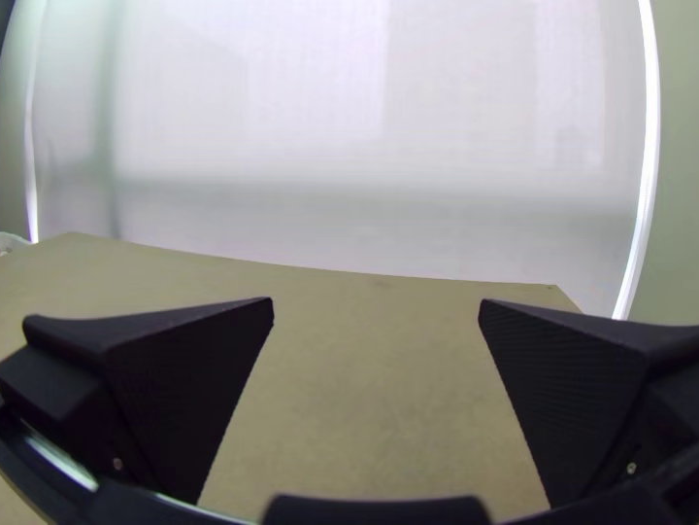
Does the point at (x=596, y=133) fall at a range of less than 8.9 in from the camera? no
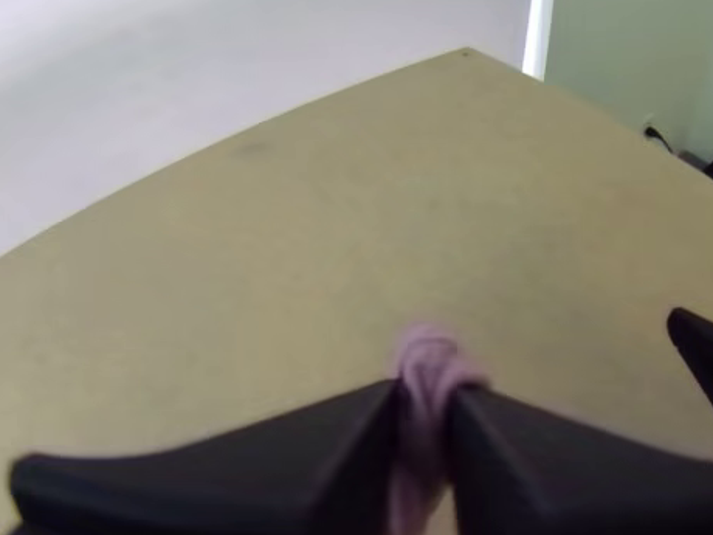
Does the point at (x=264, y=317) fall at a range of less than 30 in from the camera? yes
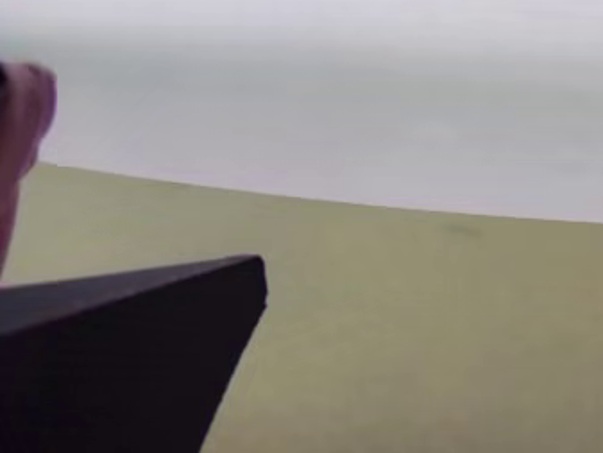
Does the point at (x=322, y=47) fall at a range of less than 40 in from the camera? yes
